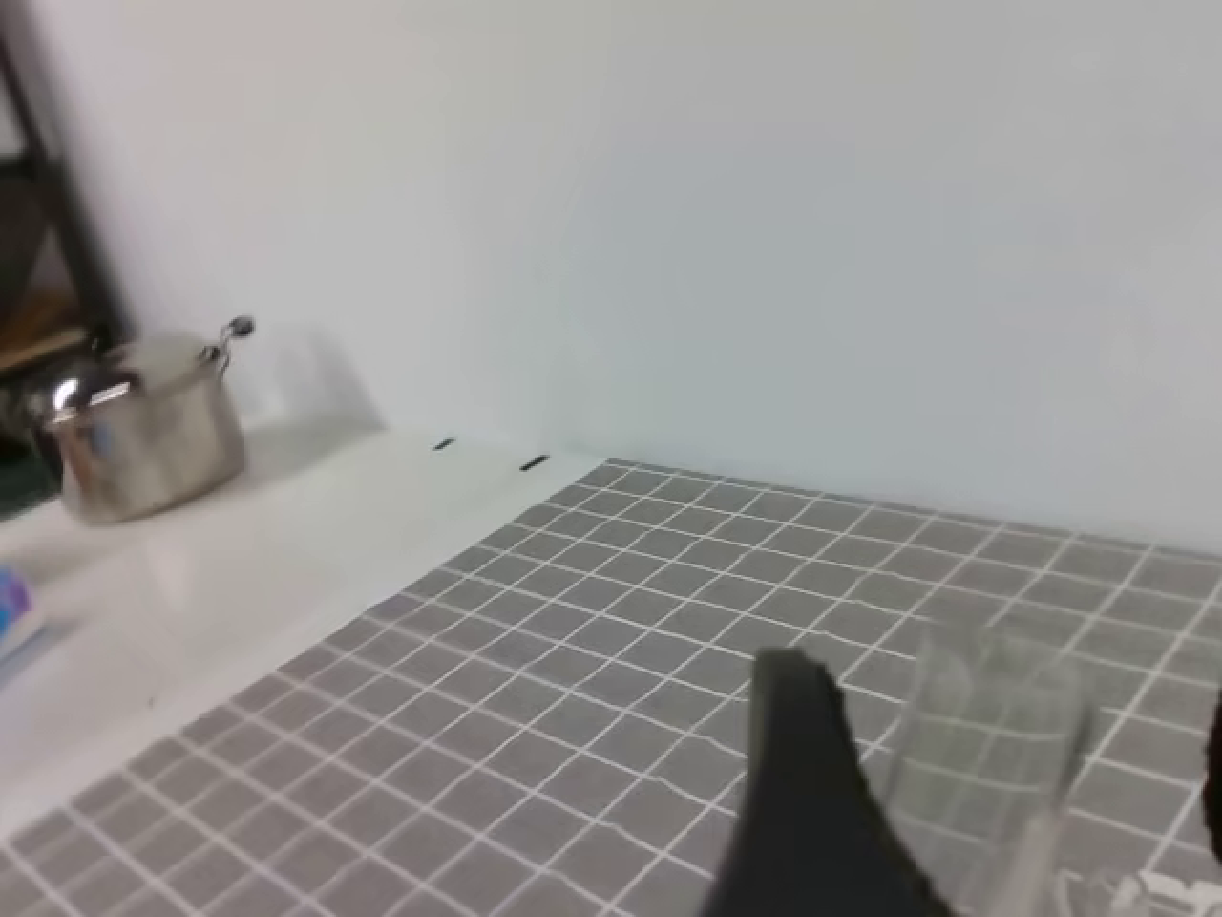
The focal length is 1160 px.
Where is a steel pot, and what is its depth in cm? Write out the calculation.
Location: (138, 430)
Edge pixels: (132, 345), (182, 501)
Apparent size = sqrt((182 - 132)^2 + (501 - 345)^2) = 164 px
Actual size: about 17.8 cm
Distance = focal length * actual size / apparent size = 1160 * 17.8 / 164 = 125.9 cm
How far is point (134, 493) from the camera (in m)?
1.20
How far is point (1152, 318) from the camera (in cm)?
67.3
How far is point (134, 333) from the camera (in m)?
1.66
